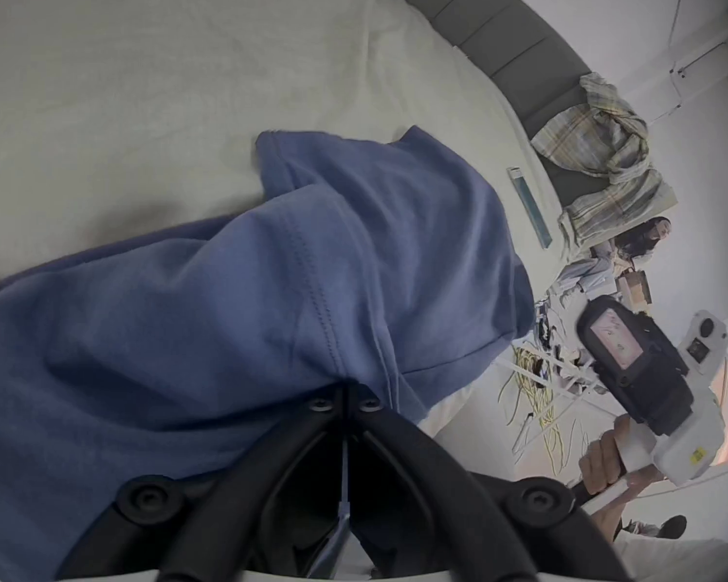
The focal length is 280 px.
Give me the range from the camera to the spot at (484, 116).
=> 0.441 m
Give me the range from the camera to the spot at (379, 176).
=> 0.165 m
Give me the range from the camera to the spot at (322, 417).
=> 0.085 m
Give me the range from the camera to the spot at (449, 36).
=> 0.578 m
Give me the range from the camera to the spot at (417, 91).
=> 0.297 m
Give me the range from the camera to the spot at (378, 56).
=> 0.267 m
Guess how far the spot at (302, 253) is from the lens.
=> 0.100 m
How far is it from the spot at (322, 417) over to the spot at (379, 176)?
=> 0.142 m
